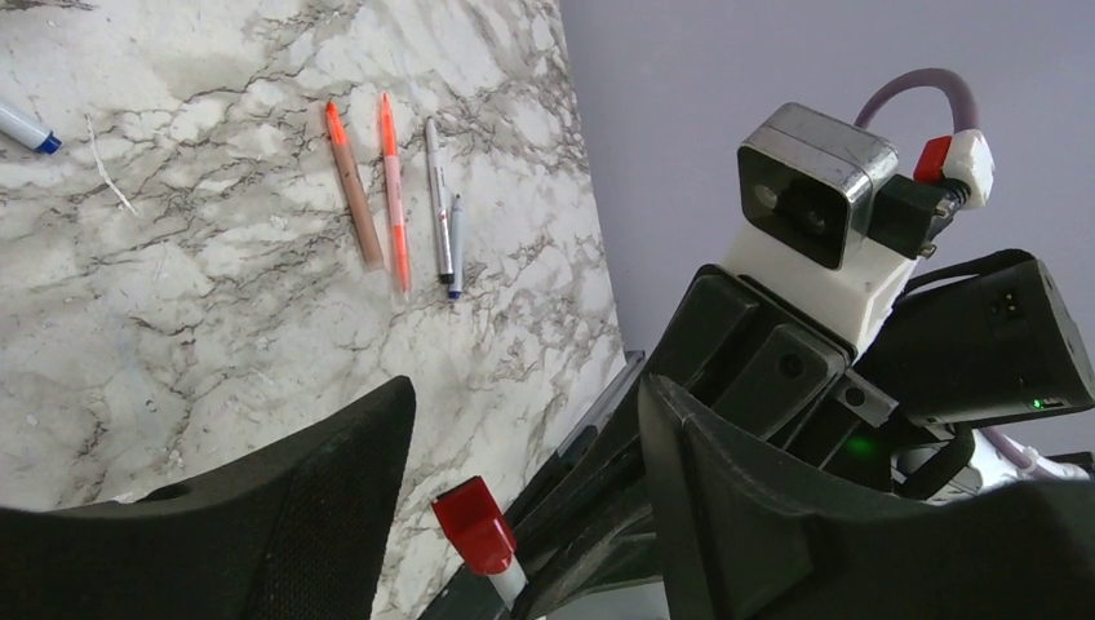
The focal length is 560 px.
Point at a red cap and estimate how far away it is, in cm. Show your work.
Position in the image: (477, 530)
Edges: (452, 544), (503, 516)
Size in the image = sqrt((503 - 452)**2 + (544 - 516)**2) = 58 px
True size ~ 1.5 cm
Depth = focal length * true size / size in the image = 560 * 1.5 / 58 = 14.5 cm
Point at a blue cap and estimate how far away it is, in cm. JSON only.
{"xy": [51, 145], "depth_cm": 21.3}
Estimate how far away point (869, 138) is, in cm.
16.1
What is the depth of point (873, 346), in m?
0.236
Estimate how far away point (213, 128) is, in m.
0.279
